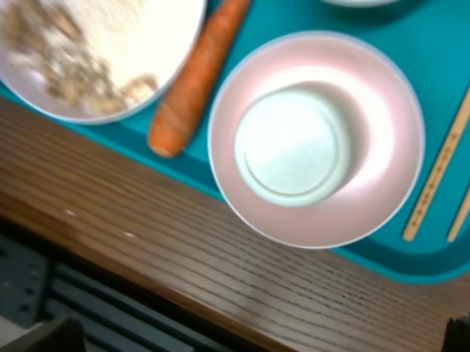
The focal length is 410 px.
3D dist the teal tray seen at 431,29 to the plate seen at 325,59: 7.7 cm
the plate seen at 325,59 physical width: 12.0 cm
